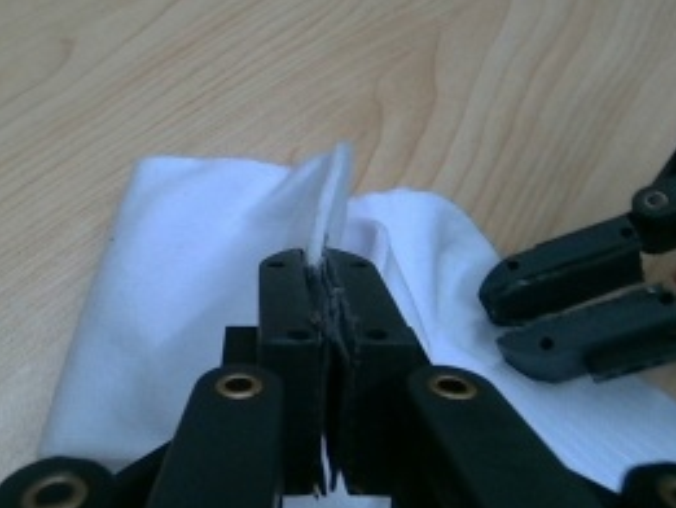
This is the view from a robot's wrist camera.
What depth does the camera see point (532,138) at? Use cm. Format: JSON
Answer: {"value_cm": 22.8}
What depth does the camera see point (659,395) at? Use cm. Format: JSON
Answer: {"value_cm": 16.9}
What depth does the camera see point (338,1) at? Use cm. Format: JSON
Answer: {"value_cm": 25.3}
What depth does the camera see point (584,161) at? Use cm. Format: JSON
Answer: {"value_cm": 22.7}
